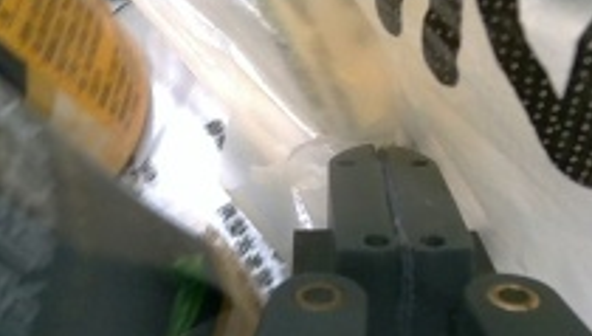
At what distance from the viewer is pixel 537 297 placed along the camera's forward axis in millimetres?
70

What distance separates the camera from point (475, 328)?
0.07 metres

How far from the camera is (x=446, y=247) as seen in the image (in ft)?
0.26

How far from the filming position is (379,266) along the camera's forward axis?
0.264ft

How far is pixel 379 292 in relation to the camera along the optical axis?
0.08 metres

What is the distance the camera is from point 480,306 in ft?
0.22

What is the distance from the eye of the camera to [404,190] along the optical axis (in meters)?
0.10

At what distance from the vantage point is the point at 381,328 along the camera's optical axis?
8.1cm

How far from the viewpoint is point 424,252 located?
8.0 cm

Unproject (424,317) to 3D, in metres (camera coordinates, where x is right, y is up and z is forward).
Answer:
(0.017, -0.020, 0.081)
